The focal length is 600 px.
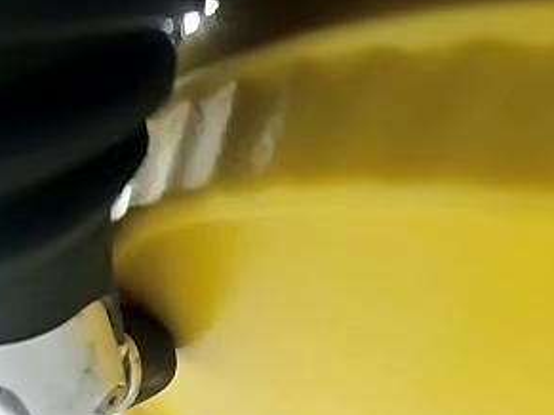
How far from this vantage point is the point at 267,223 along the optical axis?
8.9 centimetres

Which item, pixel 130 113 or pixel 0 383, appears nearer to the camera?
pixel 130 113

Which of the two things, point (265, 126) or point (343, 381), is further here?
point (343, 381)

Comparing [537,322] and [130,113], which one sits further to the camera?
[537,322]

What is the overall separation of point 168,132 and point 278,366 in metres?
0.06

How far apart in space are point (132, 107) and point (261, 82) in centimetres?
1.9

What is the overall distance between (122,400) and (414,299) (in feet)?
0.18

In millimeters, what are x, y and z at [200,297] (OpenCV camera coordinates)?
(-14, 17, 113)

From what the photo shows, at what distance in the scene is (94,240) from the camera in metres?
0.07

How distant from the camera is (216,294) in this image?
4.33 inches

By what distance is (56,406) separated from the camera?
0.10 m

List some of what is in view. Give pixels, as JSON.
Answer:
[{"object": "plate", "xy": [537, 398]}]

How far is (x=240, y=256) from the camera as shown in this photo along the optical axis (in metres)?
0.10

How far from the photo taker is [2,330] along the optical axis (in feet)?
0.25

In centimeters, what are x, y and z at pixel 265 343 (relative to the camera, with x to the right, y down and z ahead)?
(-0.2, 2.7, 11.7)

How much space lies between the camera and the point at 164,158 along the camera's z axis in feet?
0.27

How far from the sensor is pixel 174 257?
0.10m

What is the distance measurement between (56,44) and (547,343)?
0.246 ft
